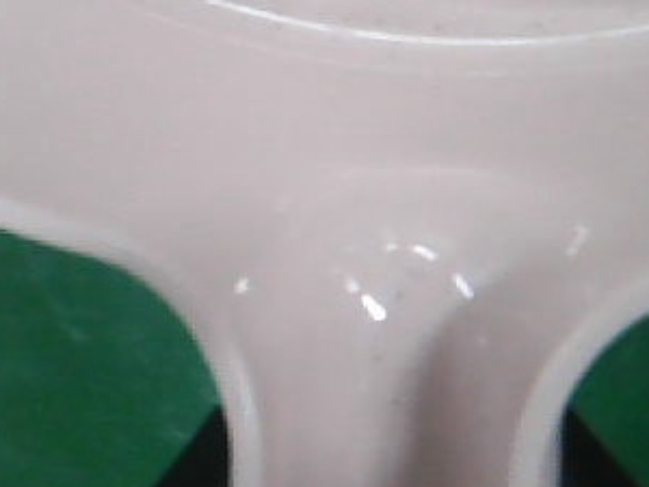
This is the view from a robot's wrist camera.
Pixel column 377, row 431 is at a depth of 12.4 centimeters.
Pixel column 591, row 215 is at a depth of 10.9 centimeters.
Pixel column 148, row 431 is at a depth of 21.1 centimeters.
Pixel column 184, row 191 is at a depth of 11.5 centimeters.
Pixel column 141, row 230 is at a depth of 11.0 centimeters.
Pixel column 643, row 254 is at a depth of 10.1 centimeters.
